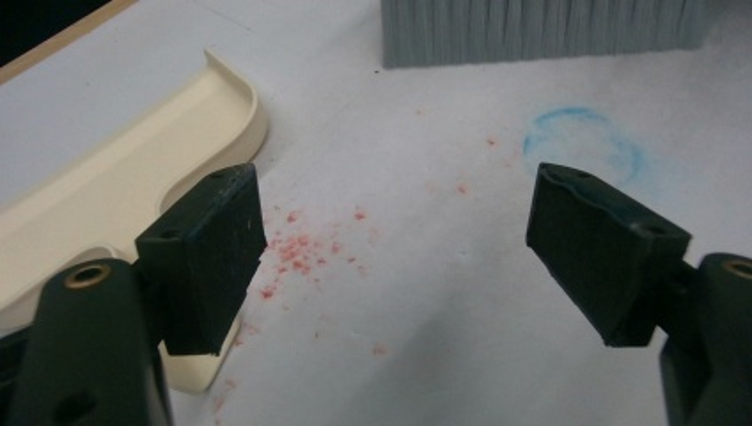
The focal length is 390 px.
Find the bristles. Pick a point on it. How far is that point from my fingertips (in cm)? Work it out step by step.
Where the fingertips would meet: pixel (393, 196), depth ≈ 10.8 cm
Bristles: pixel (532, 31), depth ≈ 19.7 cm
Forward = object depth − fingertip depth = 19.7 − 10.8 = 8.9 cm
Right of the fingertips ≈ 7.6 cm
Down from the fingertips ≈ -8.9 cm
Total distance = √(forward² + right² + down²) = √(8.9² + 7.6² + (-8.9)²) = 14.7 cm
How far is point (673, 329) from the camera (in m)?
0.071
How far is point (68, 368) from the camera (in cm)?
5.2
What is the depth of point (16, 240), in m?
0.208
